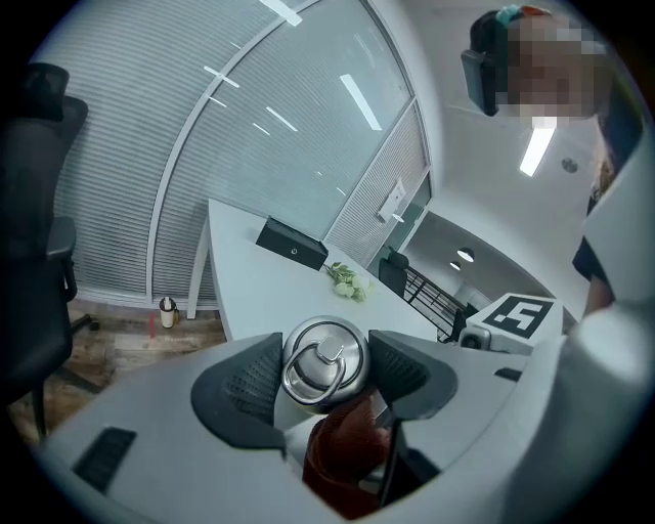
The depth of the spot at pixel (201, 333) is 71.0 centimeters.
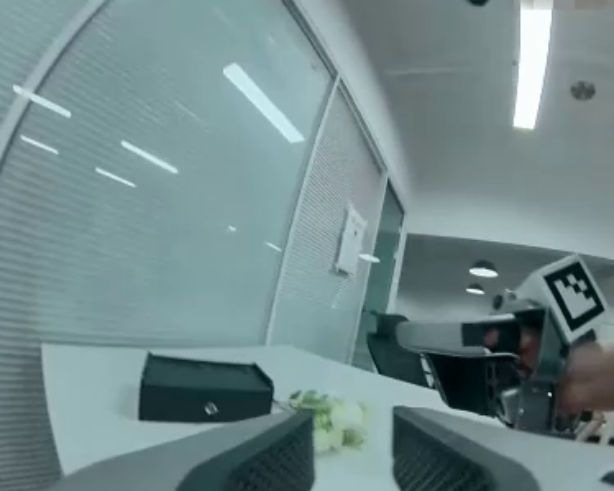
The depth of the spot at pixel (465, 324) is 15.9 centimeters.
